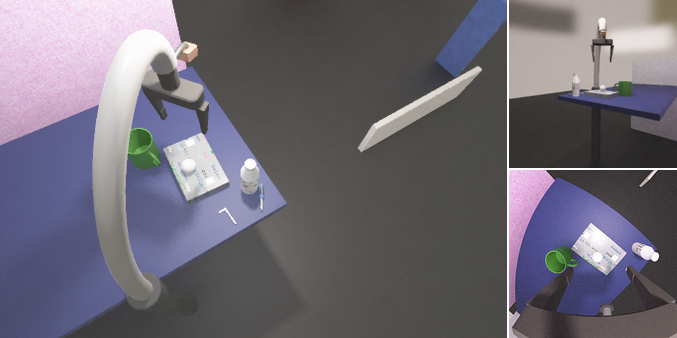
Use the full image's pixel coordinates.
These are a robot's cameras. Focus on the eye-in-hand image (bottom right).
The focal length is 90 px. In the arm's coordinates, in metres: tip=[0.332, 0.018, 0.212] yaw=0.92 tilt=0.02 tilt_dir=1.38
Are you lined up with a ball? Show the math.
Ball: at (597, 256)
Spot straight below the gripper: (598, 248)
Gap right in the image ≈ -0.007 m
Gap up in the image ≈ -0.020 m
Image right, in the arm's axes = (cos(yaw), sin(yaw)) = (cos(0.92), sin(0.92)) = (0.606, 0.796)
Image up, in the arm's axes = (-sin(yaw), cos(yaw)) = (-0.796, 0.606)
Move = gap right × image right + gap up × image up = -0.007 × (0.606, 0.796) + (-0.020) × (-0.796, 0.606) = (0.012, -0.018) m
Goal = tip + move = (0.332, 0.018) + (0.012, -0.018) = (0.344, 0.000) m
Length of the move = √(0.012² + (-0.018)²) = 0.022 m
Lined up (within 0.02 m)? 0.022 ≥ 0.02, so no
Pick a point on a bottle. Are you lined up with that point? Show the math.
Bottle: at (645, 251)
Spot straight below the gripper: (598, 248)
Gap right in the image ≈ 0.160 m
Gap up in the image ≈ 0.006 m (as if seen from straight overhead; perspective puts the point's pixel below the landing spot)
Image right, in the arm's axes = (cos(yaw), sin(yaw)) = (cos(0.92), sin(0.92)) = (0.606, 0.796)
Image up, in the arm's axes = (-sin(yaw), cos(yaw)) = (-0.796, 0.606)
Move = gap right × image right + gap up × image up = 0.160 × (0.606, 0.796) + 0.006 × (-0.796, 0.606) = (0.092, 0.131) m
Goal = tip + move = (0.332, 0.018) + (0.092, 0.131) = (0.424, 0.149) m
Length of the move = √(0.092² + 0.131²) = 0.160 m
Lined up (within 0.02 m)? 0.160 ≥ 0.02, so no
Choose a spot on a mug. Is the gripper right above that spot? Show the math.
Mug: at (558, 260)
Spot straight below the gripper: (598, 248)
Gap right in the image ≈ -0.198 m
Gap up in the image ≈ -0.057 m
Image right, in the arm's axes = (cos(yaw), sin(yaw)) = (cos(0.92), sin(0.92)) = (0.606, 0.796)
Image up, in the arm's axes = (-sin(yaw), cos(yaw)) = (-0.796, 0.606)
Move = gap right × image right + gap up × image up = -0.198 × (0.606, 0.796) + (-0.057) × (-0.796, 0.606) = (-0.075, -0.192) m
Goal = tip + move = (0.332, 0.018) + (-0.075, -0.192) = (0.257, -0.174) m
Length of the move = √((-0.075)² + (-0.192)²) = 0.206 m
Lined up (within 0.02 m)? 0.206 ≥ 0.02, so no
